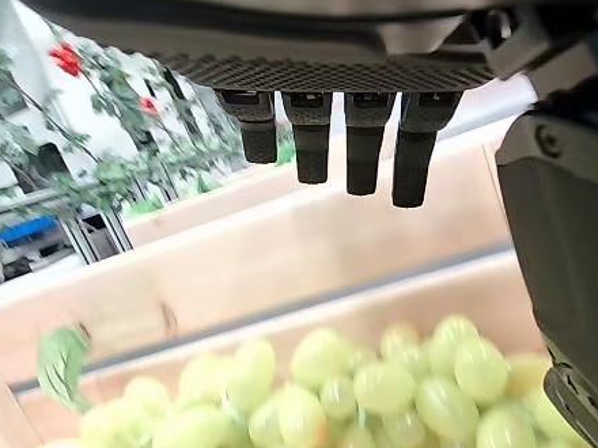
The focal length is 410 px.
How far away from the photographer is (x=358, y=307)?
242 millimetres

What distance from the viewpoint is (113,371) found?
0.305 meters

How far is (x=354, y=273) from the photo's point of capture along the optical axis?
0.239 meters

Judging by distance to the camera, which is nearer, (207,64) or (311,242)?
(207,64)

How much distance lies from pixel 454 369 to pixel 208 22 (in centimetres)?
15.3

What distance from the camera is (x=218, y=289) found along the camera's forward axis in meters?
0.268

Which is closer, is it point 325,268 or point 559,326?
point 559,326

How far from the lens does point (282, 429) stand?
0.159m

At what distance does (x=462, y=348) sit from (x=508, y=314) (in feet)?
0.221

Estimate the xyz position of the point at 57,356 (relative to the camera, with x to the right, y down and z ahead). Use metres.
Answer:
(-0.169, 0.093, 0.307)

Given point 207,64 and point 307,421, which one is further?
point 307,421

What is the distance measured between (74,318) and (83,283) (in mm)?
29

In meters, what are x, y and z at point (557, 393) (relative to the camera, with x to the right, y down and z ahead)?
(0.058, 0.038, 0.089)

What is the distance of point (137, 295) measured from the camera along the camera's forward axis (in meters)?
0.287

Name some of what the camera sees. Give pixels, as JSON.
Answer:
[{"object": "green grapes", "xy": [324, 418]}]

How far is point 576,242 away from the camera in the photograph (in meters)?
0.063

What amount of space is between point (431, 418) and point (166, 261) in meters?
0.187

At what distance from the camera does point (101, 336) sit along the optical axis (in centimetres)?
30.3
